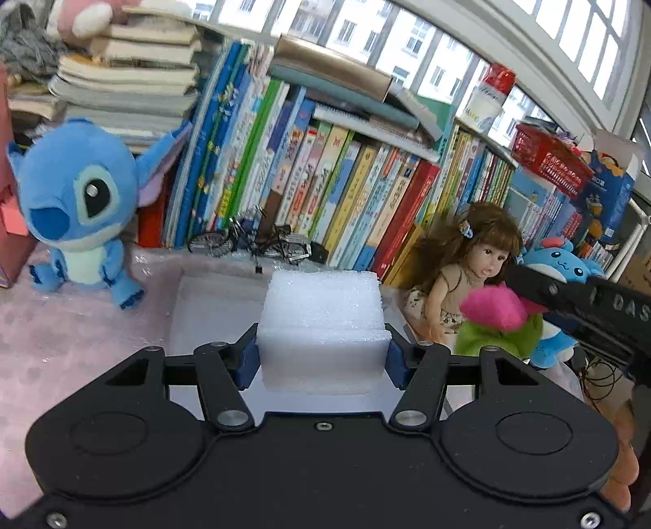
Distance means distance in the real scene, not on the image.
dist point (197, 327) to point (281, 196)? 221 mm.
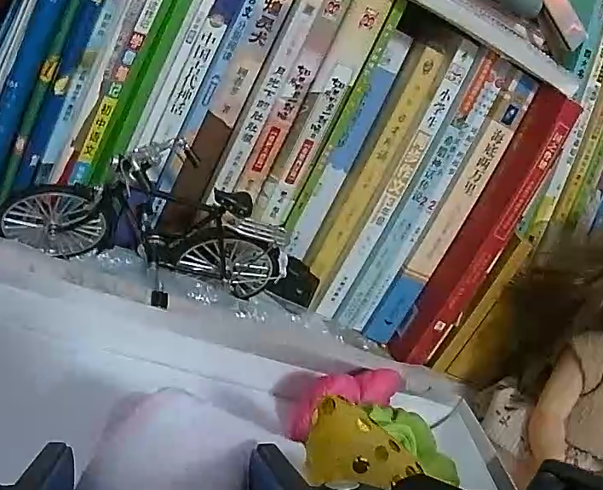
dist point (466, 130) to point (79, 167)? 261 mm.
